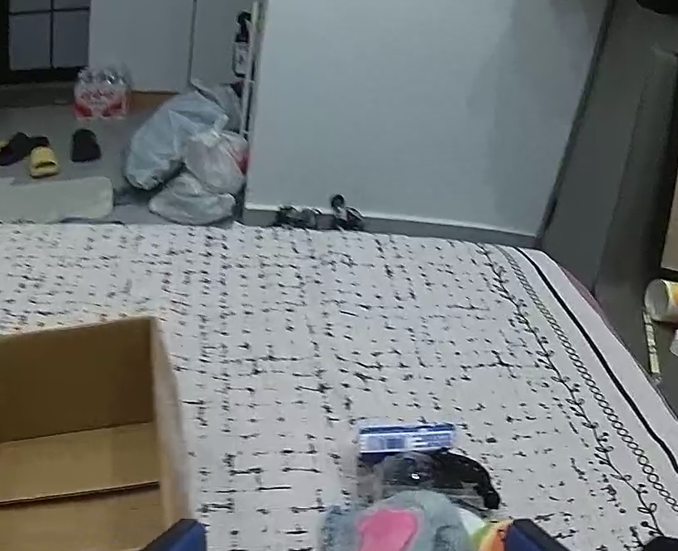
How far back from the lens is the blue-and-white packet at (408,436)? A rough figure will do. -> 44cm
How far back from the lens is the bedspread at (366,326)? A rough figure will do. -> 63cm
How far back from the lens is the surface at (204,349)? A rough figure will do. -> 57cm
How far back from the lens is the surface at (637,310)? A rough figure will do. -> 83cm
